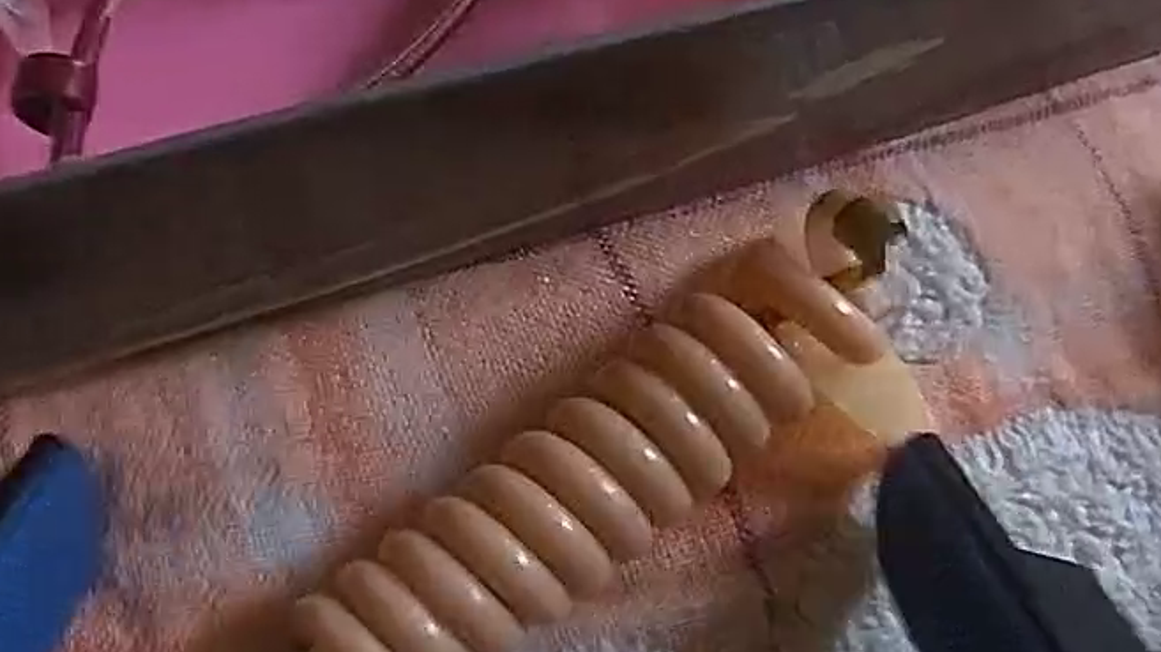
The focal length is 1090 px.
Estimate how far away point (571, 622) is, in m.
0.110
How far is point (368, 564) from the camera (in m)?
0.103
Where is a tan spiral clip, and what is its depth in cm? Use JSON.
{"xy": [545, 530], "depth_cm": 10.4}
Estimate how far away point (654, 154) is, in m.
0.125
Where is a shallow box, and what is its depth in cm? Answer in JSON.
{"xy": [43, 276], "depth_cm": 10.5}
